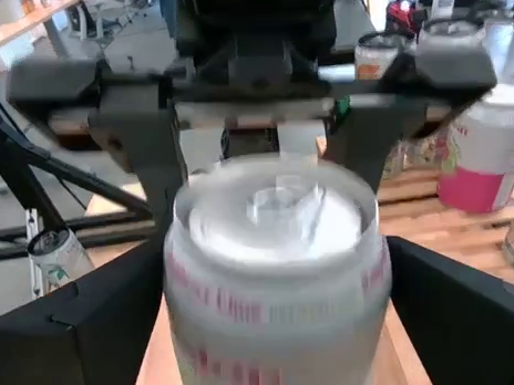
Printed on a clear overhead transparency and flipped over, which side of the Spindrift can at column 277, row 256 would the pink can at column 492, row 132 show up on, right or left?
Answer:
left
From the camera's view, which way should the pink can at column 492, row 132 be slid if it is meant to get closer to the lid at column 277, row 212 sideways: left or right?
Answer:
left
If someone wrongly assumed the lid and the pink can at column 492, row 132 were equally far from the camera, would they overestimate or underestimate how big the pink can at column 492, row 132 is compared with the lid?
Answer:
underestimate
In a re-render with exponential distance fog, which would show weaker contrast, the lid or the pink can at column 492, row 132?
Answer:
the pink can
